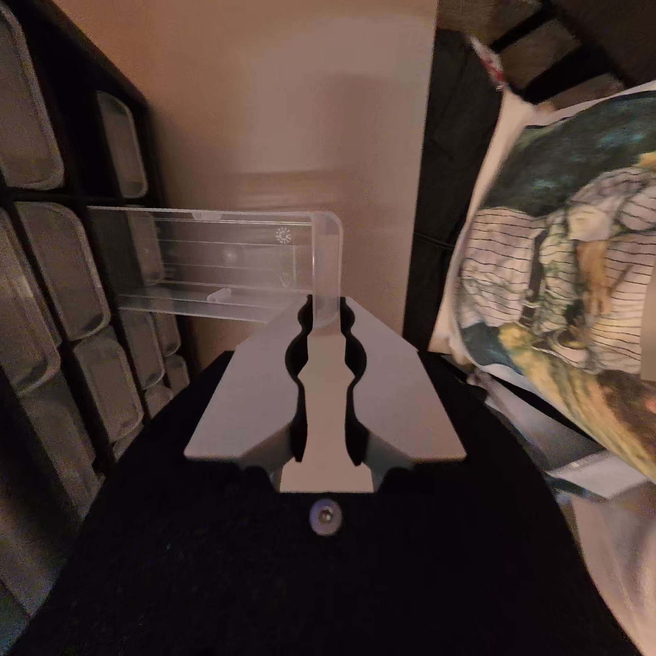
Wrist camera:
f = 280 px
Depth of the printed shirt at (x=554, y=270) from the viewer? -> About 28.3 centimeters.
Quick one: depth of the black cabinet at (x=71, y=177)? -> Maybe 12.9 centimeters.
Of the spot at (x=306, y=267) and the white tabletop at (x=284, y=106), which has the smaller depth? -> The spot at (x=306, y=267) is closer to the camera.
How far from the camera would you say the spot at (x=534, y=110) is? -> It's 34.1 centimeters away.
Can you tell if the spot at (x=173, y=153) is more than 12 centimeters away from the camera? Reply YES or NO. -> YES
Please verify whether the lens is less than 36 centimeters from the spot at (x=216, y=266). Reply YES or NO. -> YES
